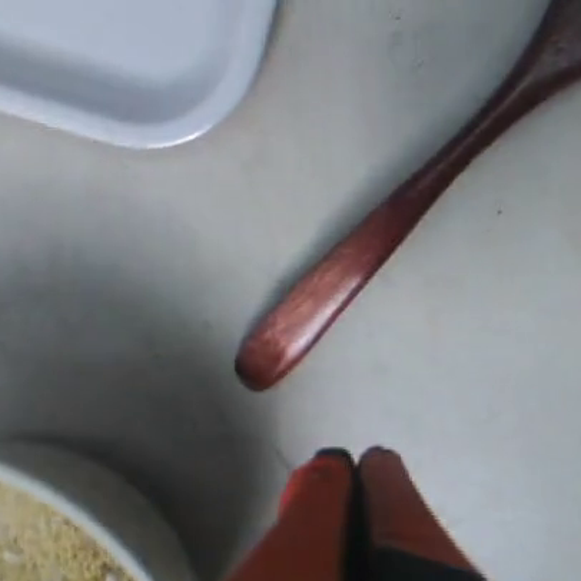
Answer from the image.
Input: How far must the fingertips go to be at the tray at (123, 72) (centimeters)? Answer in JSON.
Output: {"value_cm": 13.1}
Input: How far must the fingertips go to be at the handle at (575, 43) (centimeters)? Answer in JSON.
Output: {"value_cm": 11.7}
